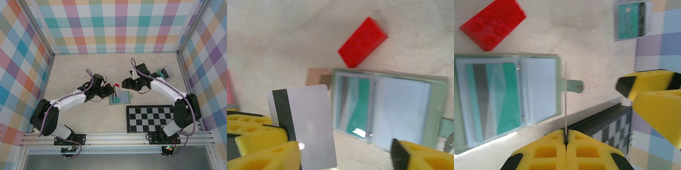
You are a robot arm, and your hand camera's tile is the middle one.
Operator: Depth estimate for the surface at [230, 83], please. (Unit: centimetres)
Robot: about 53.5 centimetres
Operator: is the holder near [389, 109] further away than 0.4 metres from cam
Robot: no
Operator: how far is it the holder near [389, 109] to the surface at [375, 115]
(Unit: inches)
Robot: about 0.9 inches
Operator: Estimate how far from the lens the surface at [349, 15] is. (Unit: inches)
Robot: about 9.2 inches
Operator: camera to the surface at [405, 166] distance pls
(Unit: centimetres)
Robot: about 7.2 centimetres
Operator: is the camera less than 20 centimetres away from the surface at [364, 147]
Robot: no
